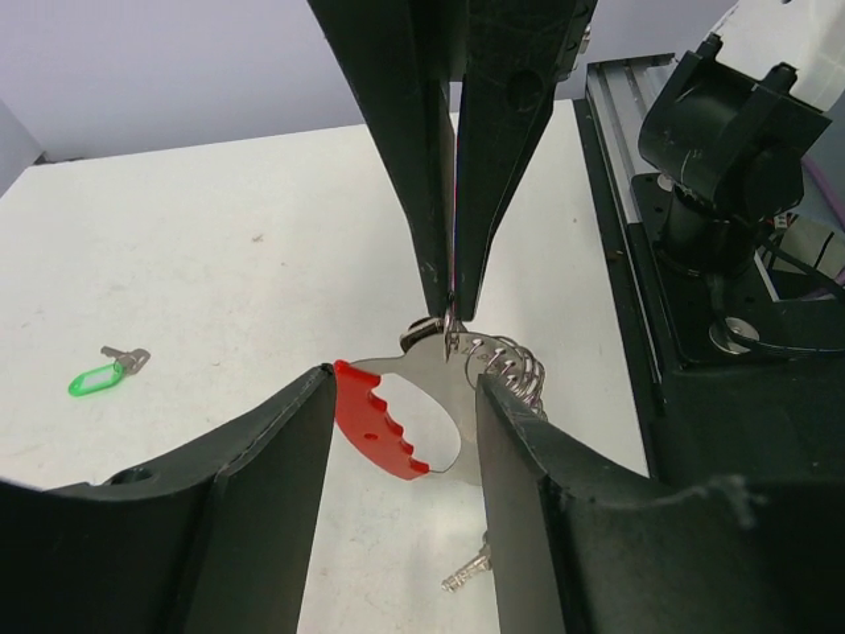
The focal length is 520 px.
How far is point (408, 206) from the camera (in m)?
0.14
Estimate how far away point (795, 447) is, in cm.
30.3
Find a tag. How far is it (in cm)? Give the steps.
Position in the image: (103, 377)
Edges: (69, 388), (123, 371)
Span in pixels = sqrt((123 - 69)^2 + (388 - 371)^2) = 57 px
True span ≈ 4.8 cm
Distance from the camera = focal length * true span / span in pixels = 520 * 4.8 / 57 = 43.8 cm
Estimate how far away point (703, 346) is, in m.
0.34
